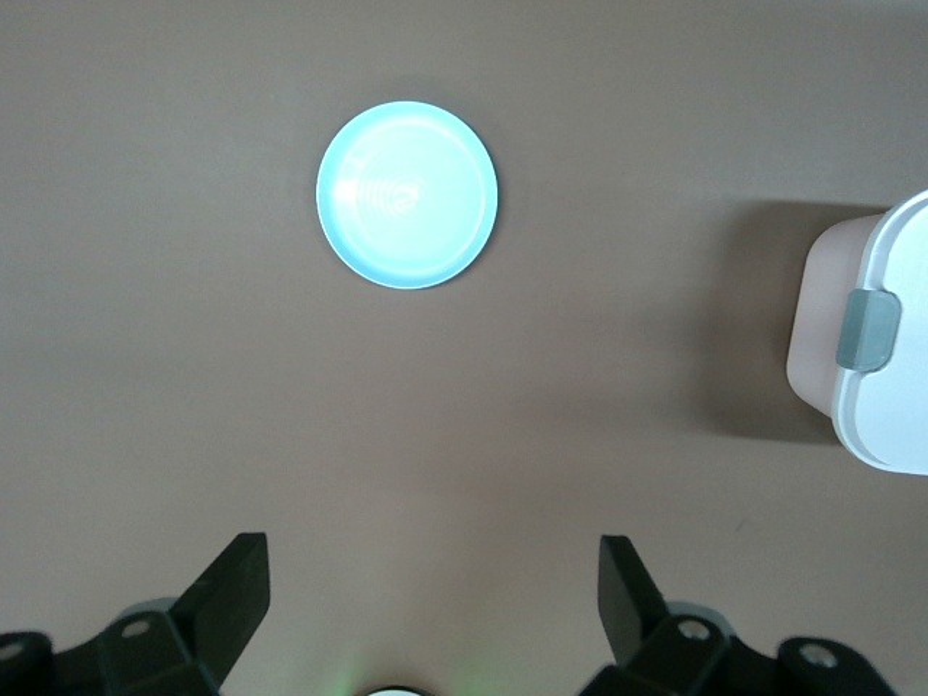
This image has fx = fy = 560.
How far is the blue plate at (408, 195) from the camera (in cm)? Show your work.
Physical span ≈ 18.4 cm
Edges: (406, 102), (406, 287)
Apparent span = 287 - 102 = 185 px
Distance from the camera = focal length * physical span / apparent span = 560 * 18.4 / 185 = 55.7 cm
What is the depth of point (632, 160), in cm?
57.1
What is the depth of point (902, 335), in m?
0.443
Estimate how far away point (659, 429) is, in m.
0.627
